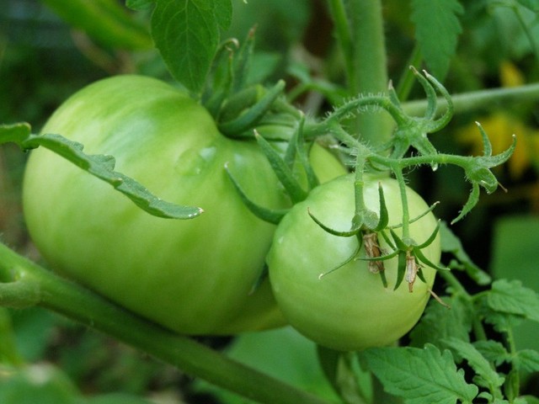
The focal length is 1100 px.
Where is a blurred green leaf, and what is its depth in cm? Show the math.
Pixel: (461, 256)
Opposite edges: (440, 223), (484, 284)
Size in the image = √((484 - 440)² + (284 - 223)²) = 75 px
True size ≈ 2.4 cm
Distance = focal length × true size / size in the image = 1100 × 2.4 / 75 = 35.2 cm
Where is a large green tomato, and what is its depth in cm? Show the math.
Pixel: (140, 240)
Opposite edges: (51, 116), (281, 318)
Size in the image = √((281 - 51)² + (318 - 116)²) = 306 px
True size ≈ 9.2 cm
Distance = focal length × true size / size in the image = 1100 × 9.2 / 306 = 33.1 cm
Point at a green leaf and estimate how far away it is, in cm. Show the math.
Pixel: (477, 364)
Opposite edges: (451, 338), (498, 386)
Size in the image = √((498 - 451)² + (386 - 338)²) = 67 px
True size ≈ 1.9 cm
Distance = focal length × true size / size in the image = 1100 × 1.9 / 67 = 31.2 cm
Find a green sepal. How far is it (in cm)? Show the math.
Pixel: (301, 154)
Opposite edges: (301, 114), (310, 189)
Size in the image = √((310 - 301)² + (189 - 114)²) = 76 px
True size ≈ 2.2 cm
Distance = focal length × true size / size in the image = 1100 × 2.2 / 76 = 31.8 cm
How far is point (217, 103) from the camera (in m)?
0.354
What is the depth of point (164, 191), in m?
0.324
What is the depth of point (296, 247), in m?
0.296
